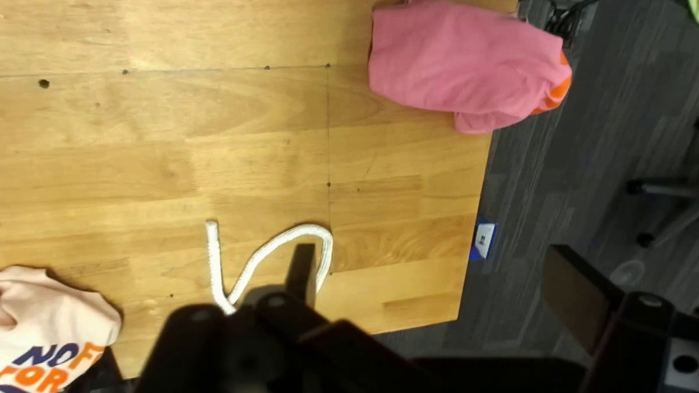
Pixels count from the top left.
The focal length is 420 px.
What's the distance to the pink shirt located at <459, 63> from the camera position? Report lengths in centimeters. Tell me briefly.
43.4 cm, roughly.
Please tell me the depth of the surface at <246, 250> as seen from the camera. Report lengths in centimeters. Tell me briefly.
Roughly 58.0 cm from the viewpoint.
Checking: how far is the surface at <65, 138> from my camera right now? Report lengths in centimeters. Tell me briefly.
45.7 cm or so.
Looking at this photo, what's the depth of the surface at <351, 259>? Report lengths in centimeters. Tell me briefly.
63.0 cm or so.
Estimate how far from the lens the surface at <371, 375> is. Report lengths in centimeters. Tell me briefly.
Roughly 8.1 cm.
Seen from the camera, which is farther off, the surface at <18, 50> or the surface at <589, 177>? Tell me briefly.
The surface at <589, 177>, it's more distant.
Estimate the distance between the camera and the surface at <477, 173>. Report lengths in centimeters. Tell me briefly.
It's about 60.8 cm away.
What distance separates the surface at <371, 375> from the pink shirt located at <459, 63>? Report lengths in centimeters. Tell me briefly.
About 40.6 cm, straight-line.
